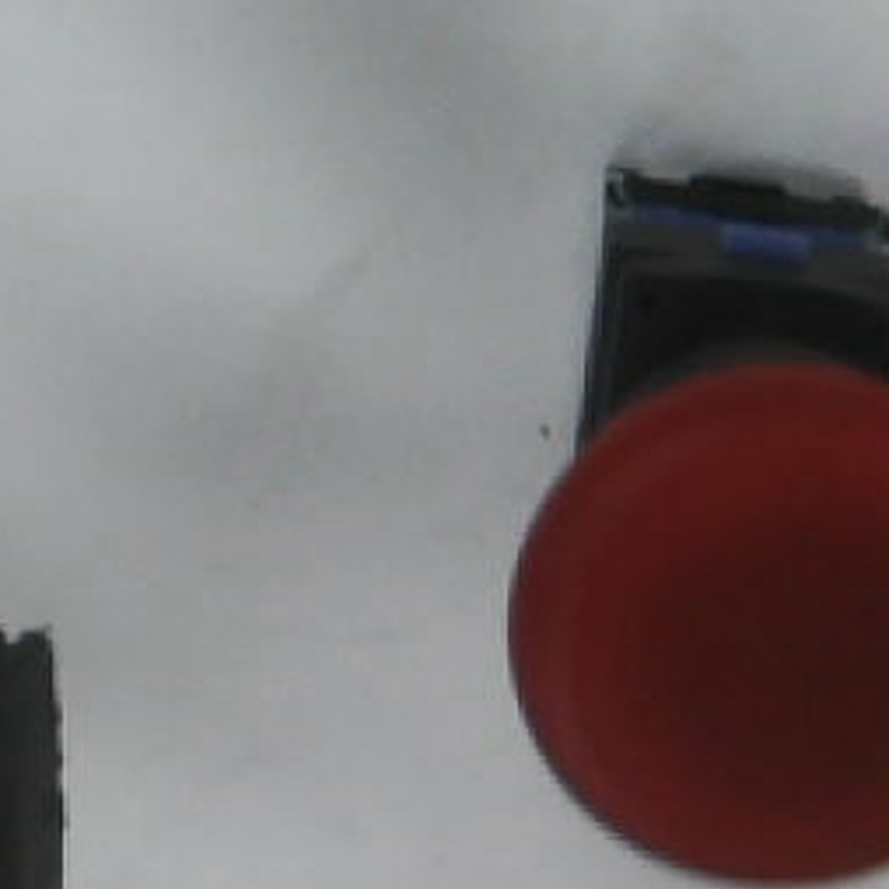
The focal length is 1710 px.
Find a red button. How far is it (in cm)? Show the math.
Pixel: (785, 593)
Endpoints: (784, 369), (784, 880)
Apparent size = 880 - 369 = 511 px
Actual size ~ 3.7 cm
Distance = focal length * actual size / apparent size = 1710 * 3.7 / 511 = 12.4 cm
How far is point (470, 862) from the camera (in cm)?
20.9
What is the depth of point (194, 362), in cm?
19.1
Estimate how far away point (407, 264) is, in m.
0.188
